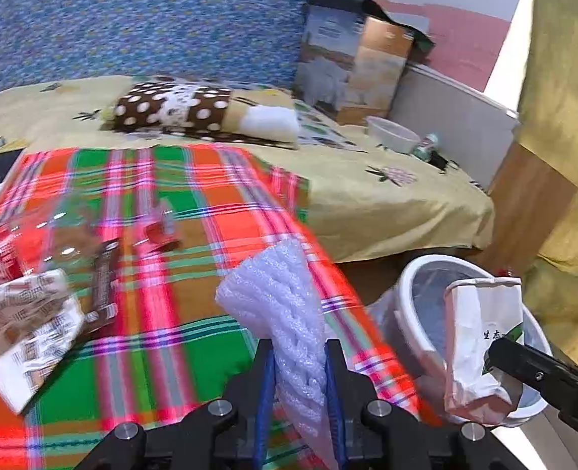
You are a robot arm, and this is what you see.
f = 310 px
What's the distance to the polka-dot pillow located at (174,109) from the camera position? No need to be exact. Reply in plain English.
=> From the viewpoint of this photo, the polka-dot pillow located at (174,109) is 26 inches away.
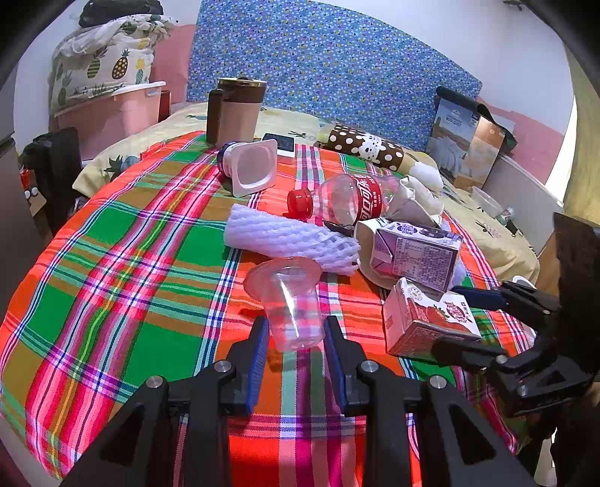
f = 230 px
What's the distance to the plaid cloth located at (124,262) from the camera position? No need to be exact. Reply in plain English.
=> From the viewpoint of this photo, the plaid cloth located at (124,262) is 6 inches away.
